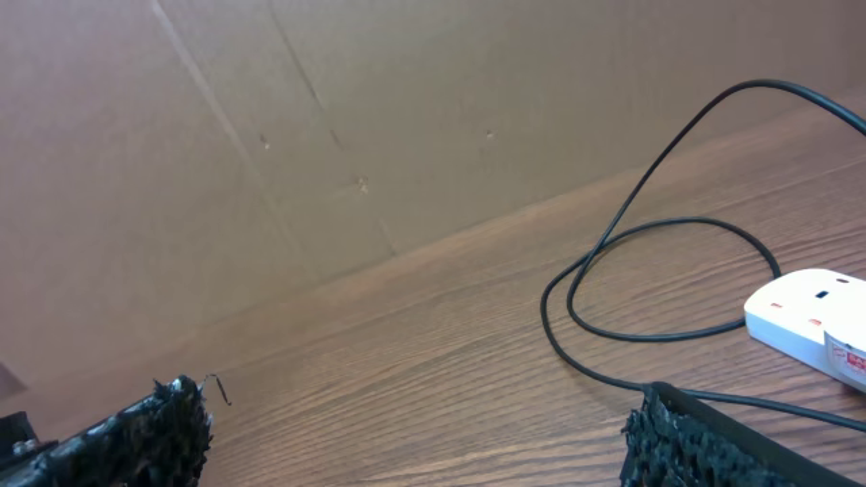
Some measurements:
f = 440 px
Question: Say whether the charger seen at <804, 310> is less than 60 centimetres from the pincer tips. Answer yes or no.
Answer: Yes

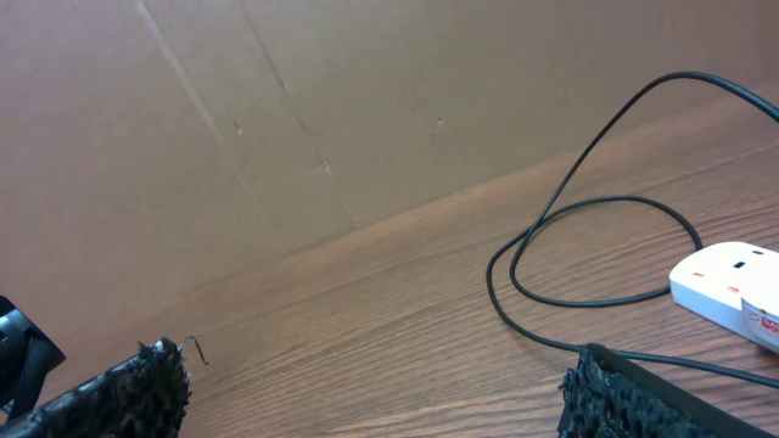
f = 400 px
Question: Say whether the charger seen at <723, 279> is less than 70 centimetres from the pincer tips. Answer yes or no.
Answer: Yes

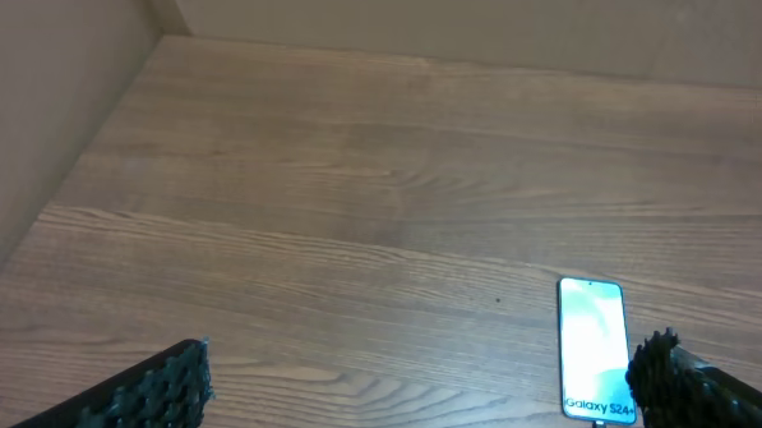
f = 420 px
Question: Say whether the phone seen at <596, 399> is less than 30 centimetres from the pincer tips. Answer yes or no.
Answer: No

